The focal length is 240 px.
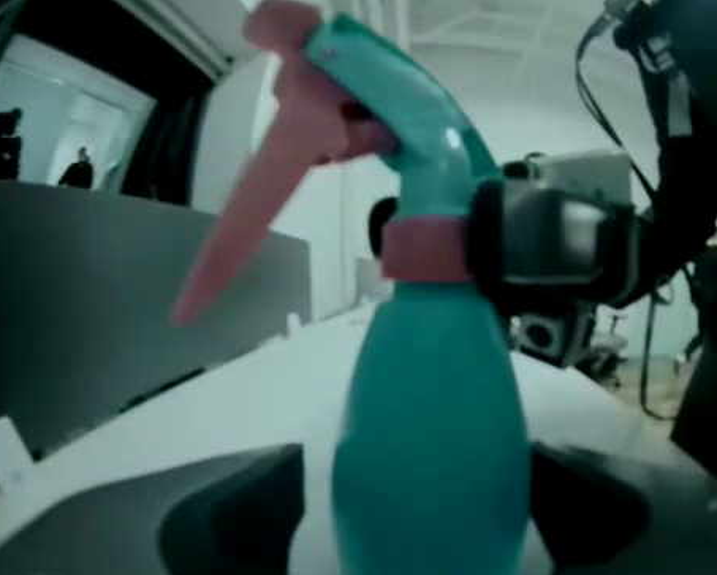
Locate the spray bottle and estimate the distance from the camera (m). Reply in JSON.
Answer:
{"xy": [429, 461], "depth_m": 0.043}

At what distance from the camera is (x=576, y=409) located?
0.525ft

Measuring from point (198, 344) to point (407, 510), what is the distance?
1.315 ft

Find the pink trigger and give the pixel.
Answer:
(249, 192)

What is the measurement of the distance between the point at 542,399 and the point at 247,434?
31.3 centimetres

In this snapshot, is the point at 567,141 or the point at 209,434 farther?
the point at 567,141

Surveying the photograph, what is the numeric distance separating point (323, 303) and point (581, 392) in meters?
1.28

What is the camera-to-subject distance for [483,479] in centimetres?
3.9

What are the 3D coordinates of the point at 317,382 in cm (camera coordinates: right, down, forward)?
(-5.9, 12.5, 30.6)

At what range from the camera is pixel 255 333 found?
47.9 cm

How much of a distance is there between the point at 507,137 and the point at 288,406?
7.919 feet

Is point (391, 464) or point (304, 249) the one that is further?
point (304, 249)

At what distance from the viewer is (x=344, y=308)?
1.80 metres

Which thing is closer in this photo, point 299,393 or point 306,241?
point 299,393

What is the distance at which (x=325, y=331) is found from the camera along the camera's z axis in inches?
25.06

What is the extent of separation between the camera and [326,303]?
1.43m

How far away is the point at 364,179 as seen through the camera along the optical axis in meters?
2.03

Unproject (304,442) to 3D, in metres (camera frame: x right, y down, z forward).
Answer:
(-0.052, 0.130, 0.181)

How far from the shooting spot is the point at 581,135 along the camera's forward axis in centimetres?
145.1
